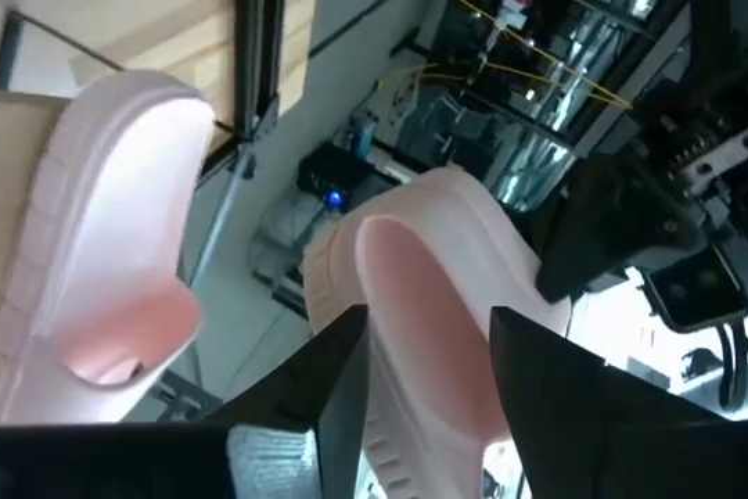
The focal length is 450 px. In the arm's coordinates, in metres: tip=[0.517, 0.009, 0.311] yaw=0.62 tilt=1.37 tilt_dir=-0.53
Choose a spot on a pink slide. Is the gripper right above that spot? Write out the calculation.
Pink slide: at (93, 325)
Where the gripper would land: left of the picture
Error right in the picture: about -0.084 m (measured in the arm's xy plane; from this camera angle, the point appears right of the landing spot)
Error up in the picture: about -0.123 m
Picture right, in the arm's axes = (cos(yaw), sin(yaw)) = (cos(0.62), sin(0.62)) = (0.814, 0.581)
Picture up, in the arm's axes = (-sin(yaw), cos(yaw)) = (-0.581, 0.814)
Move = error right * picture right + error up * picture up = -0.084 * (0.814, 0.581) + (-0.123) * (-0.581, 0.814) = (0.003, -0.149) m
New position = tip + move = (0.517, 0.009) + (0.003, -0.149) = (0.520, -0.140) m
Length of the move = sqrt(0.003^2 + (-0.149)^2) = 0.149 m
Lined up (within 0.02 m)? 0.149 >= 0.02, so no
